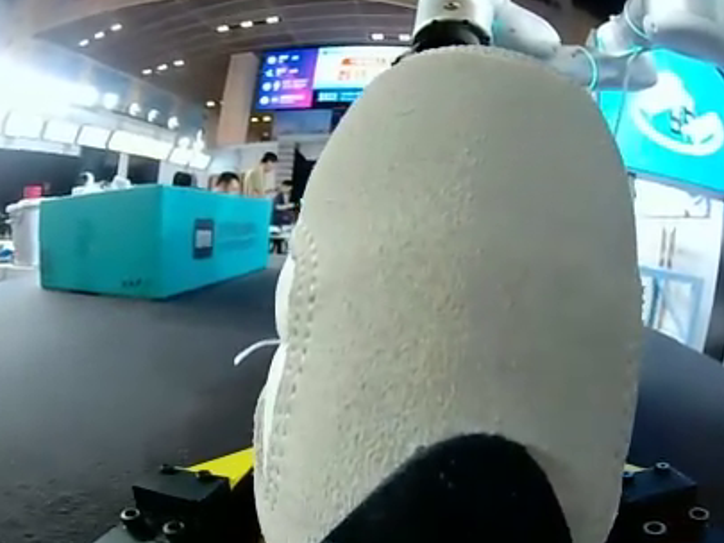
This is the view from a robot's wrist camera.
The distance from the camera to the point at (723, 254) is 1.2 metres.
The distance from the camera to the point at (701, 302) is 1.5 metres.
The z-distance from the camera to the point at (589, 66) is 0.5 metres.
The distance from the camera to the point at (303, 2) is 5.1 metres.
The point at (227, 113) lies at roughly 6.3 metres from the camera.
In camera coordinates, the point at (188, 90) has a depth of 6.1 metres.
